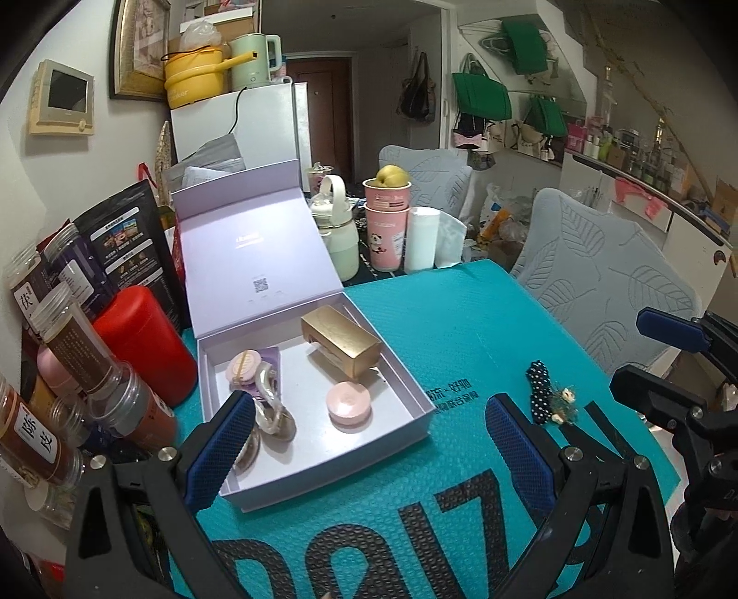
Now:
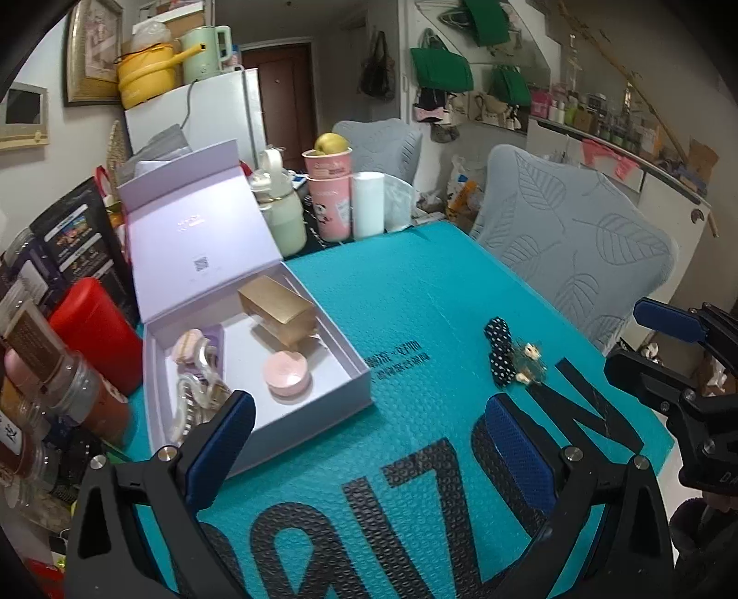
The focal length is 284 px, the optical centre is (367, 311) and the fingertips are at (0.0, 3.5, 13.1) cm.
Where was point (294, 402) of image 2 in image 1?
[354, 430]
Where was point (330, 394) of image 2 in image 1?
[400, 429]
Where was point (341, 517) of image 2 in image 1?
[396, 538]
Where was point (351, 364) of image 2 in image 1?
[415, 401]
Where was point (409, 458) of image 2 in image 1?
[459, 487]
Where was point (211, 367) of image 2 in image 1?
[272, 392]
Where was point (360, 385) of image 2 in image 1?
[422, 421]
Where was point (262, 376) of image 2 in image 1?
[324, 404]
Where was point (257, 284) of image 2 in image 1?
[321, 314]
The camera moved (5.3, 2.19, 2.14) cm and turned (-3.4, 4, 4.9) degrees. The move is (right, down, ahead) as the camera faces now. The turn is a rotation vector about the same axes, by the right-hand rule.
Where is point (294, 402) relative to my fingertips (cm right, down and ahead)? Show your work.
In image 1: (354, 430)
Lens distortion: too large to triangulate
Depth ~ 28.1 cm
Right of the camera ~ -7.7 cm
Down from the camera ~ 9.5 cm
Offset = (right, down, depth) - fingertips = (-7.7, 9.5, 28.1) - (0.0, 3.5, 13.1) = (-7.7, 6.0, 15.0) cm
Between the fingers? no
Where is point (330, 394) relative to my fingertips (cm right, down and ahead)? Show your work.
In image 1: (400, 429)
Lens distortion: too large to triangulate
Depth ~ 23.3 cm
Right of the camera ~ -3.1 cm
Down from the camera ~ 7.0 cm
Offset = (right, down, depth) - fingertips = (-3.1, 7.0, 23.3) - (0.0, 3.5, 13.1) = (-3.1, 3.5, 10.2) cm
Between the fingers? no
